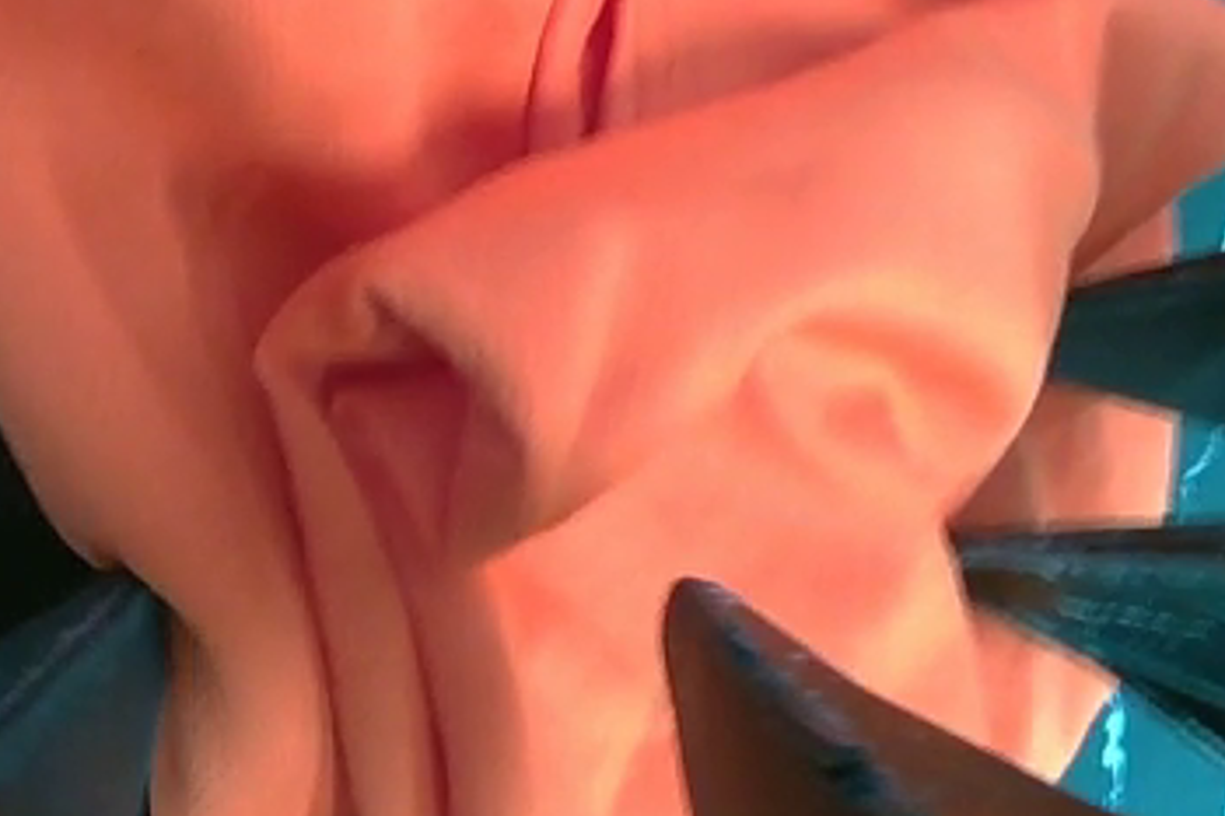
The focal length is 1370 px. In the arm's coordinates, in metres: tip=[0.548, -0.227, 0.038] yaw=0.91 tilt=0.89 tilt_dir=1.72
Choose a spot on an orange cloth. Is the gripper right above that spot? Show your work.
Orange cloth: at (505, 82)
Going straight down, the gripper lands at: (404, 603)
Error right in the picture ≈ 0.021 m
Error up in the picture ≈ 0.054 m
Picture right, in the arm's axes = (cos(yaw), sin(yaw)) = (cos(0.91), sin(0.91)) = (0.614, 0.790)
Picture up, in the arm's axes = (-sin(yaw), cos(yaw)) = (-0.790, 0.614)
Move = error right × picture right + error up × picture up = 0.021 × (0.614, 0.790) + 0.054 × (-0.790, 0.614) = (-0.030, 0.050) m
Target = tip + move = (0.548, -0.227) + (-0.030, 0.050) = (0.518, -0.177) m
Length of the move = √((-0.030)² + 0.050²) = 0.058 m
Lined up (within 0.02 m)? 0.058 ≥ 0.02, so no
